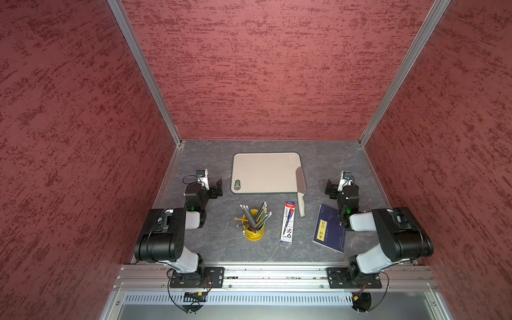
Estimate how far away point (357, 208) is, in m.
0.74
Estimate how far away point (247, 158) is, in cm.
113.9
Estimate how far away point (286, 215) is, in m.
0.91
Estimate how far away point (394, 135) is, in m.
0.99
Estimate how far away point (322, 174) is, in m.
1.08
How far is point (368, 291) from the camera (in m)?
0.73
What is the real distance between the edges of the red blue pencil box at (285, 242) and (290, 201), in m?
0.19
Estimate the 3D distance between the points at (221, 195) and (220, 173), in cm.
21.7
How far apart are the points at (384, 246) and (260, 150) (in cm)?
81.8
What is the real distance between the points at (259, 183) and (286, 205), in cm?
18.2
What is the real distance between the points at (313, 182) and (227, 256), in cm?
55.7
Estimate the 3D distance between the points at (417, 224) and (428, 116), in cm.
53.2
